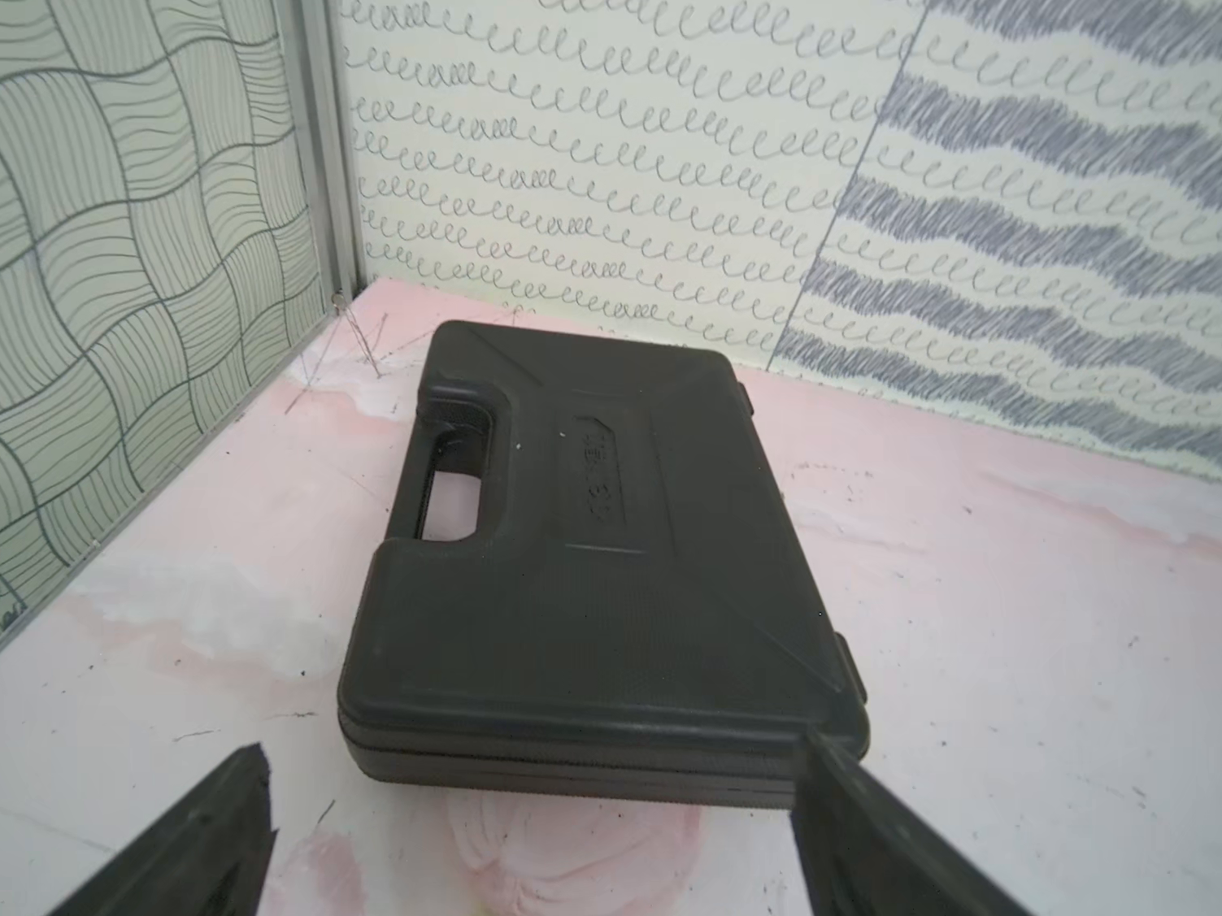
Not the length, the width: how wide is the shut black case at (576, 566)? 17.6 centimetres
Estimate the distance from the camera to the shut black case at (576, 566). 21.5 centimetres
